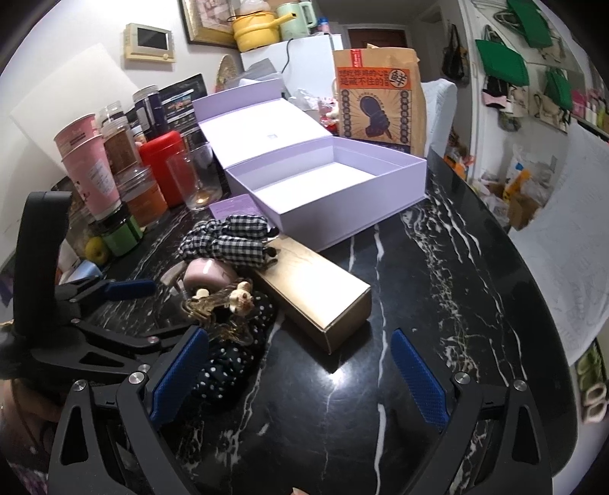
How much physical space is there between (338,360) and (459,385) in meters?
0.102

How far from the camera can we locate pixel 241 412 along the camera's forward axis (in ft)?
0.435

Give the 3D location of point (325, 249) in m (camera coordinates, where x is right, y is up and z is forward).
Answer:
(0.027, 0.011, 0.248)

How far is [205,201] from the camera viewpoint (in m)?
0.382

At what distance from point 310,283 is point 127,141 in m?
0.427

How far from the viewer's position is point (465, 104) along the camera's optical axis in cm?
136.1

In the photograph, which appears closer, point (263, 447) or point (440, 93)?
point (263, 447)

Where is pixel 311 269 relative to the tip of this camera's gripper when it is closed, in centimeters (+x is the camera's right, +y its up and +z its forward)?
(0.7, 3.0, 4.1)

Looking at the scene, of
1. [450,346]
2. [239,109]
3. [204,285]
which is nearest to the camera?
[450,346]

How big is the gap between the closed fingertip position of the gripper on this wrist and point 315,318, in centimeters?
1.3

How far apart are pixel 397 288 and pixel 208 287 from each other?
161 millimetres

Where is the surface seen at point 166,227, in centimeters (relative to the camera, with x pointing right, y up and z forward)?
(-24.2, 6.0, 37.4)

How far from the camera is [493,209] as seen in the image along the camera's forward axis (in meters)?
1.344

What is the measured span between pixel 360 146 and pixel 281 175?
15.2cm

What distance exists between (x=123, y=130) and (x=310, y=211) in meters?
0.390

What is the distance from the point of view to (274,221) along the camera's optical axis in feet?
0.741

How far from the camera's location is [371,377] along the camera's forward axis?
5.47 inches

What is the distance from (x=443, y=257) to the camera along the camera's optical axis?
0.207 meters

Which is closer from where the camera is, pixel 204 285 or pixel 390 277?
pixel 204 285

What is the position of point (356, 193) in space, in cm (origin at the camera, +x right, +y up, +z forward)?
(5.8, 6.8, 22.9)

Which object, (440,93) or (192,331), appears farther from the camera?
(440,93)

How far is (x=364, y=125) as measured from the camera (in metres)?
0.372

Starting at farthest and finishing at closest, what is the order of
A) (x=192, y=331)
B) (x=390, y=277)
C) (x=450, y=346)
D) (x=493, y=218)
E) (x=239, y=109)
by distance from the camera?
(x=239, y=109)
(x=493, y=218)
(x=390, y=277)
(x=450, y=346)
(x=192, y=331)

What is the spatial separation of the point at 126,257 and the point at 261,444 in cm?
36.8

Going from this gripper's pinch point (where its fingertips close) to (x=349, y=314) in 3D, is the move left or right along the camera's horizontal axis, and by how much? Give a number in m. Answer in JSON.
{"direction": "right", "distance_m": 0.030}

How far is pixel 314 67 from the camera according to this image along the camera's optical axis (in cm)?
84.5

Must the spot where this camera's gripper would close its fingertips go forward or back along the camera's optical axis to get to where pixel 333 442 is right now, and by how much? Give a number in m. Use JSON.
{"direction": "back", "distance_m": 0.019}
